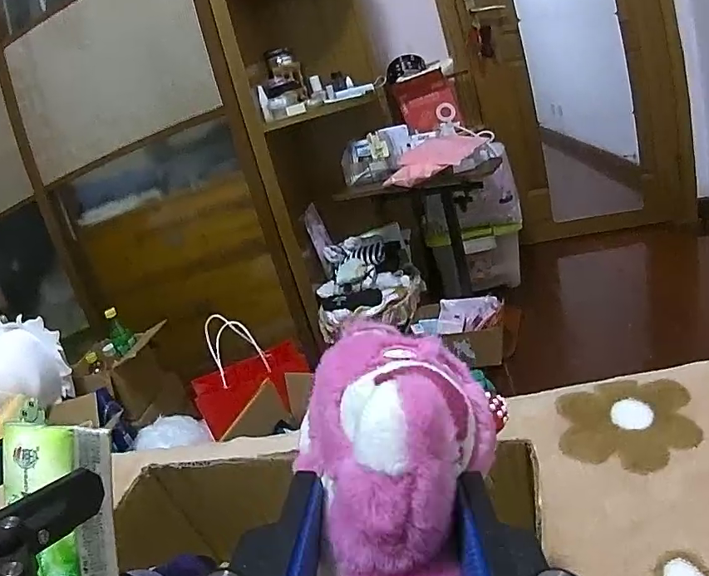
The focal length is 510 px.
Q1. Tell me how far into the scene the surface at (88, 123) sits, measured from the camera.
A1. About 1.27 m

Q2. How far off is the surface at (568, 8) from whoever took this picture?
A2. About 1.60 m

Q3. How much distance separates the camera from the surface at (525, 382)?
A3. About 1.20 m

